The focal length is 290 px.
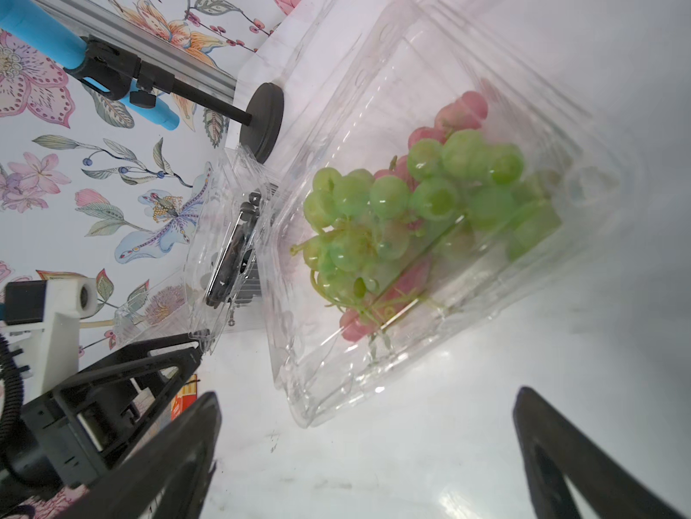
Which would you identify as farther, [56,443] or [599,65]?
[56,443]

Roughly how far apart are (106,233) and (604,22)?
0.680 m

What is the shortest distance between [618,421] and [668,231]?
0.068m

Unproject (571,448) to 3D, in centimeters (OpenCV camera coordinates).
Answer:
(5.0, 3.9, 6.3)

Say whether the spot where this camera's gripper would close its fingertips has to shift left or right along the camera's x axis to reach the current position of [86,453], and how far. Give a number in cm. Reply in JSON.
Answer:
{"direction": "left", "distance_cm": 16.3}

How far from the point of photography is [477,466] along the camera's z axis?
0.140m

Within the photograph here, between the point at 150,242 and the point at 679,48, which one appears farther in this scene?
the point at 150,242

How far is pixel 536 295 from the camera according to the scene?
129mm

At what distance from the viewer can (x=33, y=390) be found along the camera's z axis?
0.215m

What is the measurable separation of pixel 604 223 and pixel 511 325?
2.18 inches

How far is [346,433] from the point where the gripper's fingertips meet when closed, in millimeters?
134

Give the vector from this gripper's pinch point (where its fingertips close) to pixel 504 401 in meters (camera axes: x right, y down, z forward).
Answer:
(0.068, 0.014, 0.037)

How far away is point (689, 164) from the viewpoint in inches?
3.78

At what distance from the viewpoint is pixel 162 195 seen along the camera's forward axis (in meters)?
0.582

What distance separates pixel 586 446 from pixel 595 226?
0.296 feet

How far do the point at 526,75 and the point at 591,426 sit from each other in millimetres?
155

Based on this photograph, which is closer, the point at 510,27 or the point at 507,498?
the point at 507,498

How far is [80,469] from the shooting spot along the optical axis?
190 mm

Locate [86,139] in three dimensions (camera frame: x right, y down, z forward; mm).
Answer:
(-434, -189, 509)

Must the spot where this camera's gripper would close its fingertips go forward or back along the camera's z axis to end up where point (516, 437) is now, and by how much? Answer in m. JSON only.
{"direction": "back", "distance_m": 0.022}

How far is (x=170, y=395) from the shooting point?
222 mm

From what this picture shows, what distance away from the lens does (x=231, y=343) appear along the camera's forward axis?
1.301 ft

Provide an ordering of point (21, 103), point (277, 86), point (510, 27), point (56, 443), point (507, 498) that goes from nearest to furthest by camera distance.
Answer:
point (507, 498), point (510, 27), point (56, 443), point (277, 86), point (21, 103)

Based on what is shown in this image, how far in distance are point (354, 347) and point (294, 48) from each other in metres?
0.371

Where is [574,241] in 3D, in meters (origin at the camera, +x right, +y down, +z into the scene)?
(0.100, -0.008, 0.120)

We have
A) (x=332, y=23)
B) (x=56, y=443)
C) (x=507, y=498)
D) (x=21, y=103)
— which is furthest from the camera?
(x=21, y=103)

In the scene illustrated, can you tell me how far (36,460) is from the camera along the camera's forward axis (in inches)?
8.04
